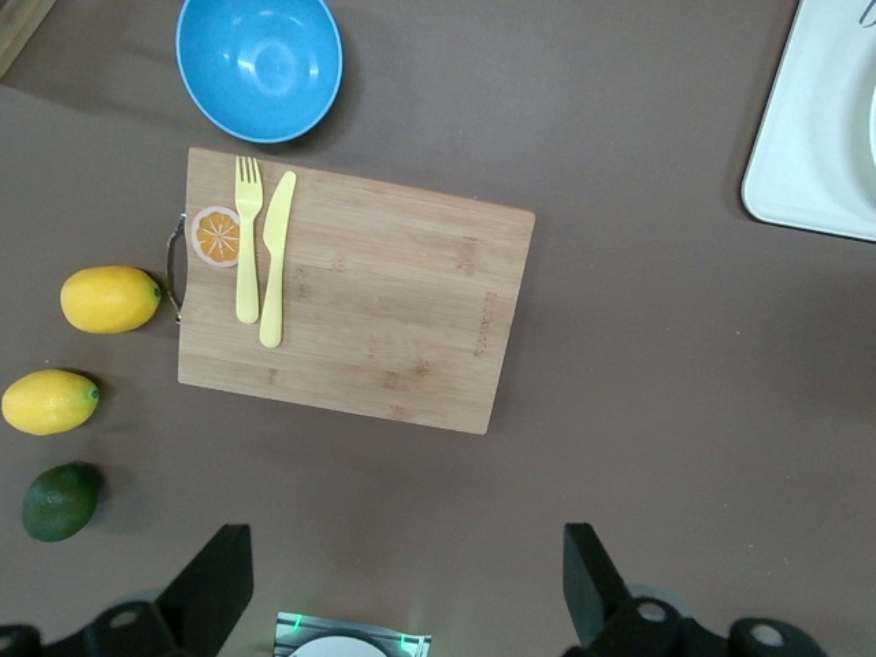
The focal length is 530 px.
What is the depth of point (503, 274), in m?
0.520
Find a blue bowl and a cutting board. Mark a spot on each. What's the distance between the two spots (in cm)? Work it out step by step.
Blue bowl: pixel (260, 62), depth ≈ 47.0 cm
Cutting board: pixel (403, 277), depth ≈ 51.9 cm
Offset in the image plane ≈ 22.4 cm
Depth offset = 51.9 − 47.0 = 4.9 cm
Distance = √(offset in the image plane² + depth offset²) = √(22.4² + 4.9²) = 22.9 cm
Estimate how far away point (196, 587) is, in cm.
11.8
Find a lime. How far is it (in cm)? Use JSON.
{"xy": [59, 505], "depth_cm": 54.3}
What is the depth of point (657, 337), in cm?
55.2
